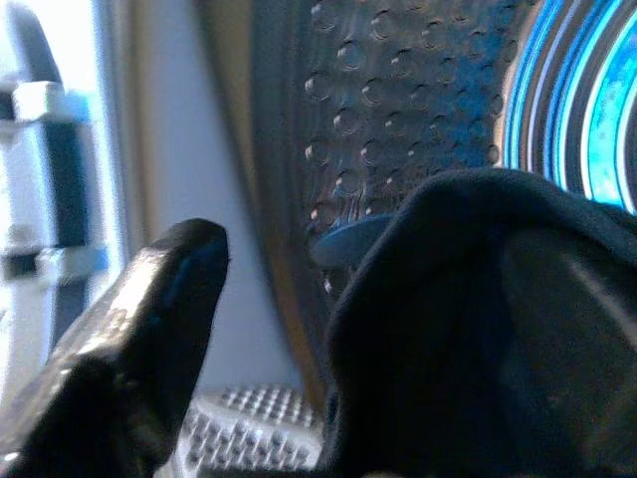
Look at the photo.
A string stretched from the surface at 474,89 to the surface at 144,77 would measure 35 cm.
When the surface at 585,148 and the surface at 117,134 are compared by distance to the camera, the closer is the surface at 117,134.
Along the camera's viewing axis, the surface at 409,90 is 37 cm out.
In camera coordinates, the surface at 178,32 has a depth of 21 cm.
